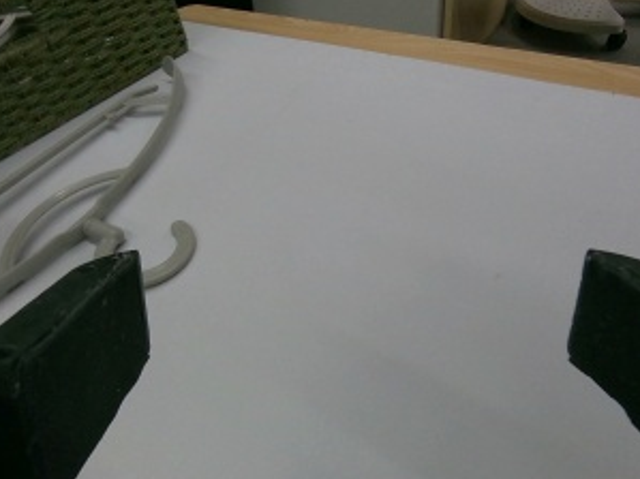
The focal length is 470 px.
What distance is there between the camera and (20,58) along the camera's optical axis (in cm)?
38.7

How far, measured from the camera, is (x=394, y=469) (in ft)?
0.63

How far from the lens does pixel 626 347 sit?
81 millimetres

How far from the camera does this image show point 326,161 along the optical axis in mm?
346

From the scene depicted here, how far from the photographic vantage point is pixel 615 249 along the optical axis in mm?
258

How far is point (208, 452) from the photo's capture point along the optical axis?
0.20 m

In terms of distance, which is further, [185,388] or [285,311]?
[285,311]

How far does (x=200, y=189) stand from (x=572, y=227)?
0.813 feet

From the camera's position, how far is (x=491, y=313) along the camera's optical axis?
0.783 feet

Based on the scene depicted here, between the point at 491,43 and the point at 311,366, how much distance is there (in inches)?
70.24

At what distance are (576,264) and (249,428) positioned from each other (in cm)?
19.2

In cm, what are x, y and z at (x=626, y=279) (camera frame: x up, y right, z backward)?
(-0.7, 5.3, -8.1)

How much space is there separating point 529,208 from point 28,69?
1.361 ft

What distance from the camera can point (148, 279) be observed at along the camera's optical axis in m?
0.28

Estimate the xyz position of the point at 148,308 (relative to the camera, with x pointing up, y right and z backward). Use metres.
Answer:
(-0.040, -0.099, -0.267)

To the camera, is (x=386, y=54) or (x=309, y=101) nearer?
(x=309, y=101)

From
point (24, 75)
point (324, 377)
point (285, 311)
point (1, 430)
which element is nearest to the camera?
point (1, 430)
